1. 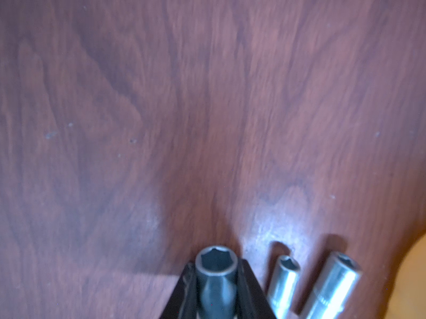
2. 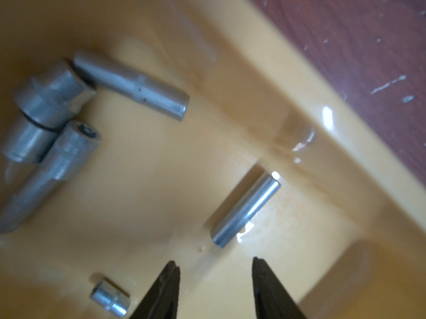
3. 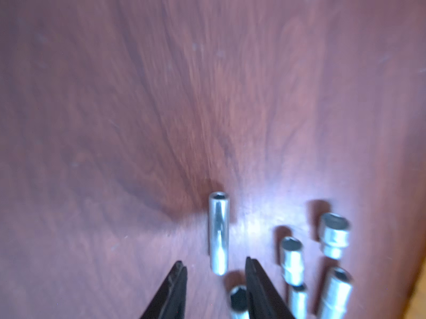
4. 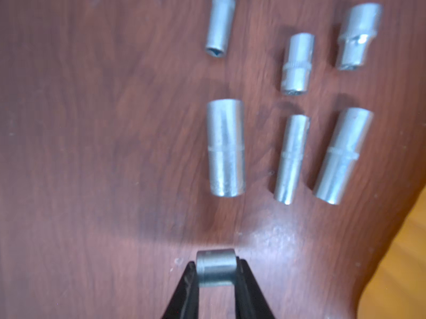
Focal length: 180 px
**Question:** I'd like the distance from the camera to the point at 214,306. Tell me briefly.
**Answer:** Roughly 125 mm from the viewpoint.

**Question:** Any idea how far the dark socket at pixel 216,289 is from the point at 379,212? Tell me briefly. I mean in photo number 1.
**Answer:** roughly 93 mm

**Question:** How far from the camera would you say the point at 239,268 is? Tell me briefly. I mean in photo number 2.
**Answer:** Roughly 123 mm from the viewpoint.

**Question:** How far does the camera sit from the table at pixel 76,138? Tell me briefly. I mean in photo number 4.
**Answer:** About 113 mm.

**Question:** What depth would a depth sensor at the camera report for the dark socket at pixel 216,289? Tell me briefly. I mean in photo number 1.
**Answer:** 77 mm from the camera.

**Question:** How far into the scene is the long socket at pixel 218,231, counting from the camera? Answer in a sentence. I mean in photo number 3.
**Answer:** The long socket at pixel 218,231 sits about 105 mm away.

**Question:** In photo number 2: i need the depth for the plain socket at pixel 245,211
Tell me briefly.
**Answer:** Roughly 102 mm from the viewpoint.

